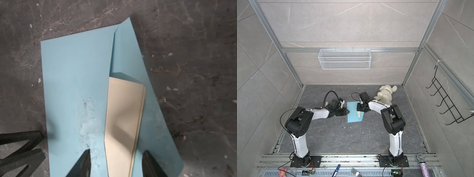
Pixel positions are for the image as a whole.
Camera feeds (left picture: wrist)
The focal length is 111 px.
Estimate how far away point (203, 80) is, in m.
0.089
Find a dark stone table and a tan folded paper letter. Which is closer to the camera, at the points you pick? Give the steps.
Dark stone table: pixel (222, 62), depth ≈ 8.4 cm
Tan folded paper letter: pixel (123, 121), depth ≈ 11.3 cm
Comparison: 8.4 < 11.3
Closer: dark stone table
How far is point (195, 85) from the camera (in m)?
0.091
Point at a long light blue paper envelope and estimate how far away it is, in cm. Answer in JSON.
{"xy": [72, 78], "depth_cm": 13.2}
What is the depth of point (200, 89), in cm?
9.0
